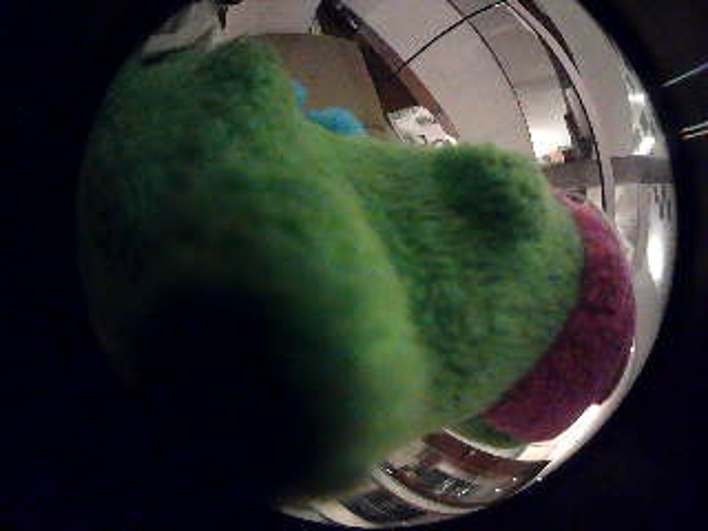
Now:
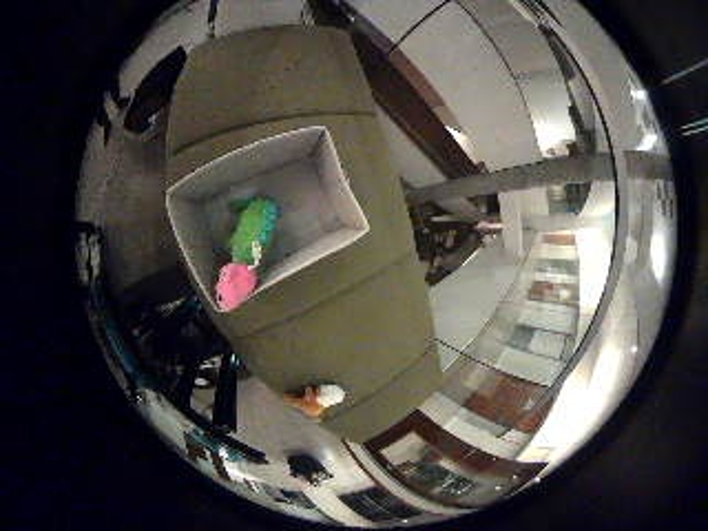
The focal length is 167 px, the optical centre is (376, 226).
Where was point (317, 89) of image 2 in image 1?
[333, 102]
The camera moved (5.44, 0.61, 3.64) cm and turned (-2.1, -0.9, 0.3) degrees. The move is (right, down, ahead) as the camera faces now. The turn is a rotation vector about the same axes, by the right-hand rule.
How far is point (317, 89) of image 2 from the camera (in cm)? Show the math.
In image 1: (333, 102)
Lens distortion: too large to triangulate
Depth by eye ≈ 44.3 cm
